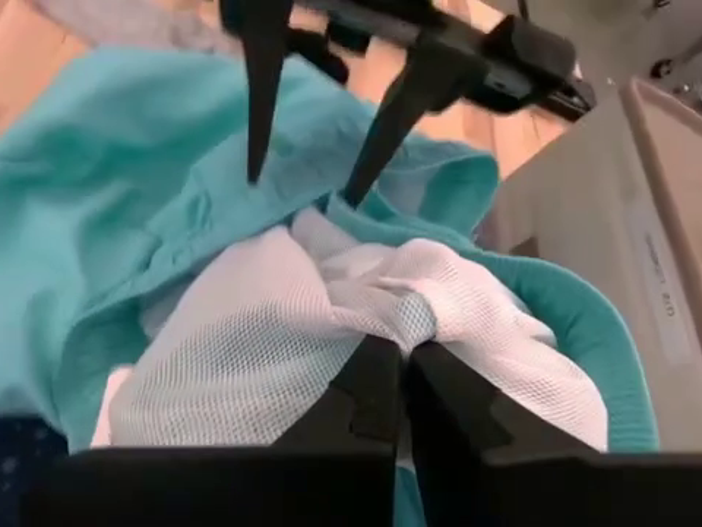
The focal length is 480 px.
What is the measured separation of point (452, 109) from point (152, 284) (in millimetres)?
436

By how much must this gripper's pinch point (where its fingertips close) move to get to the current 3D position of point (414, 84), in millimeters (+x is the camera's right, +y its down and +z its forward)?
(13, -90, 78)

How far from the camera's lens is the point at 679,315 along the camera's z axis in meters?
0.222

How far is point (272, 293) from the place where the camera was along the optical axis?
0.116 m

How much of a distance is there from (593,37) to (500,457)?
3.337 meters

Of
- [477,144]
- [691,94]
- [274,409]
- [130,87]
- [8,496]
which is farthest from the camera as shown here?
[691,94]

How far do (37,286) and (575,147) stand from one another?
33.3 centimetres

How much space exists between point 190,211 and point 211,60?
0.096 meters

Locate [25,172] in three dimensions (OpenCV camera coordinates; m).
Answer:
(-0.171, -0.048, 0.249)

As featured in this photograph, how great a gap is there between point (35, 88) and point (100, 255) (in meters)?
0.173

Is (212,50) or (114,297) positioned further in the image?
(212,50)

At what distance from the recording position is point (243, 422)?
99 millimetres

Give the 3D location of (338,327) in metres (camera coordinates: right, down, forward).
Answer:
(-0.003, 0.014, 0.104)

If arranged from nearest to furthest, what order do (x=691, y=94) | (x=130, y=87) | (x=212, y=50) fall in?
1. (x=130, y=87)
2. (x=212, y=50)
3. (x=691, y=94)

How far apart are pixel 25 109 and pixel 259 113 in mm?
256

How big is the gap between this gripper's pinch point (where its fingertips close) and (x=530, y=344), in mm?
32

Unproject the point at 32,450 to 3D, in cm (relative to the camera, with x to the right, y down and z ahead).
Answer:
(-15.6, 9.2, 23.2)

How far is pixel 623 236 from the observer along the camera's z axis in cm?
26.0

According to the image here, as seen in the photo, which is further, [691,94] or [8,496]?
[691,94]

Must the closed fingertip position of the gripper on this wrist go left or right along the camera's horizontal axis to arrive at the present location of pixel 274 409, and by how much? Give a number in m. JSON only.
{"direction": "left", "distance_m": 0.028}

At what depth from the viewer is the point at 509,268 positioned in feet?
0.494

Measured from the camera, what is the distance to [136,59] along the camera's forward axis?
268 mm

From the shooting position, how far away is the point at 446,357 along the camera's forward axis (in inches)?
3.47

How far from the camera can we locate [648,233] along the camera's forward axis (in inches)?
9.72

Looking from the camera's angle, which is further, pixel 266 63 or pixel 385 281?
pixel 266 63

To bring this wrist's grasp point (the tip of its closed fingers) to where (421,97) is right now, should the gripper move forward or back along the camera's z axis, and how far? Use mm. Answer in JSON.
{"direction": "forward", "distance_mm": 80}

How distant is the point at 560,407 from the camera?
0.103m
